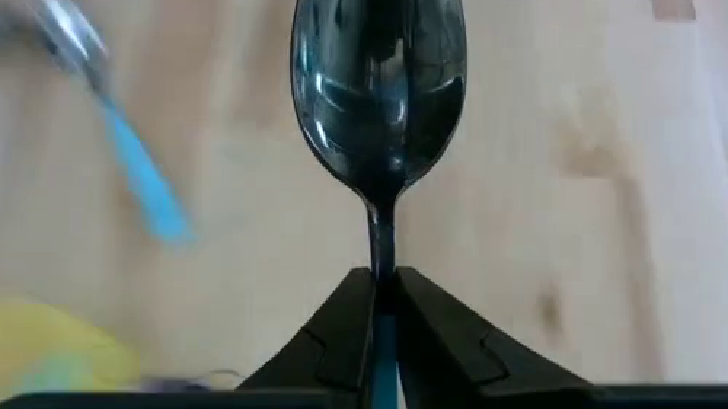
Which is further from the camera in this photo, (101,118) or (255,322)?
(101,118)

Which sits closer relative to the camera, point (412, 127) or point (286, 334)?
point (412, 127)

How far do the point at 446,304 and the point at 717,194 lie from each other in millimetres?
213

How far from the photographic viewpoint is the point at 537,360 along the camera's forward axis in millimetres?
68

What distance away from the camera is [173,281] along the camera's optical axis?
0.711ft

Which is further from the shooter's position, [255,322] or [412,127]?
[255,322]

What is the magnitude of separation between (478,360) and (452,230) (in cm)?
16.1

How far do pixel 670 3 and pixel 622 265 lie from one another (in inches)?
6.17

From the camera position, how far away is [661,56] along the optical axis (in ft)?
0.846

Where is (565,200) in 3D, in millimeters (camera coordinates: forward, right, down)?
(231, 97, -2)

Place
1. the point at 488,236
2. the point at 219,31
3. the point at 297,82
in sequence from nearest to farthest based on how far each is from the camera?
1. the point at 297,82
2. the point at 488,236
3. the point at 219,31

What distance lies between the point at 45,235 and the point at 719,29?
0.367 m

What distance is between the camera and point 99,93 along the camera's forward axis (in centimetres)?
24.8

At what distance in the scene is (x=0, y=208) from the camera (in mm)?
228

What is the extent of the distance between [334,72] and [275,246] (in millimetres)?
137

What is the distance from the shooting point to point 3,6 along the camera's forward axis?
26.8cm

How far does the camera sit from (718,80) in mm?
253

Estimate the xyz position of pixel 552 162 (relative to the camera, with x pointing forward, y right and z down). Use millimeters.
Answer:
(237, 93, -21)

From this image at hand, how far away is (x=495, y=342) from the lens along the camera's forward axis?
72mm

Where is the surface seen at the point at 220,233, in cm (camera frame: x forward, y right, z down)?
(22.4, -6.9, 1.4)

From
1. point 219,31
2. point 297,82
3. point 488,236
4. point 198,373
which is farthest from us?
point 219,31

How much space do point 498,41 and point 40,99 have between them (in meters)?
0.249

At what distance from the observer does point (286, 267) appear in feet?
0.720
